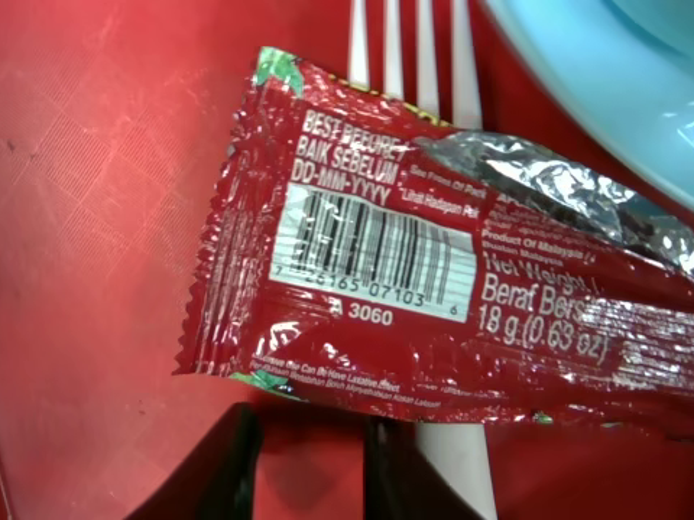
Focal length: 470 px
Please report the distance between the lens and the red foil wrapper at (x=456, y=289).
3.2 in.
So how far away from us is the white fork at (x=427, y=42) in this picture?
3.4 in.
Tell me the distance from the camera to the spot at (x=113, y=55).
3.4 in.
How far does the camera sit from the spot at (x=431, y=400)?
3.2 in.
